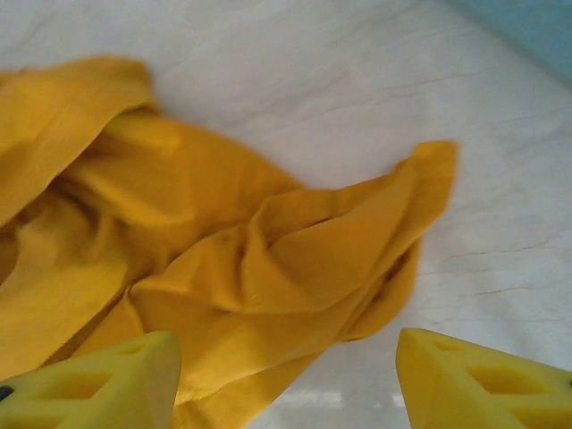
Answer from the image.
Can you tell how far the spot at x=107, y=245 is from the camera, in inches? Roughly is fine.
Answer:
Somewhere near 8 in.
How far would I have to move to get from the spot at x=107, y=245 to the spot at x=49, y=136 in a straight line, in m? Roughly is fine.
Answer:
0.07 m or so.
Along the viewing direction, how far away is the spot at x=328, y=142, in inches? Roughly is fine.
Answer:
9 in.
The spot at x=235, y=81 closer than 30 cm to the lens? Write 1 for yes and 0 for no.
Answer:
1
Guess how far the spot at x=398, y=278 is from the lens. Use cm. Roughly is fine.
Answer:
The depth is 20 cm.
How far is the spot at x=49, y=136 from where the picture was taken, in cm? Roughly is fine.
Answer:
19 cm, roughly.
